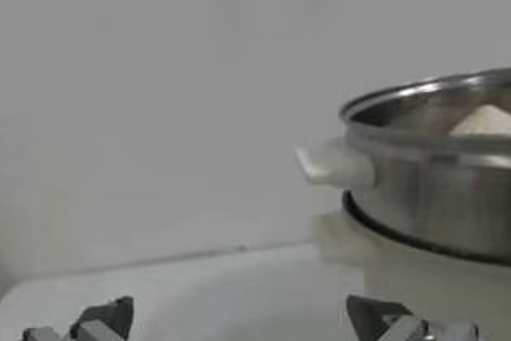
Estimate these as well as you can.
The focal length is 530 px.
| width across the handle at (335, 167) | 5 cm |
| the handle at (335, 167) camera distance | 36 cm |
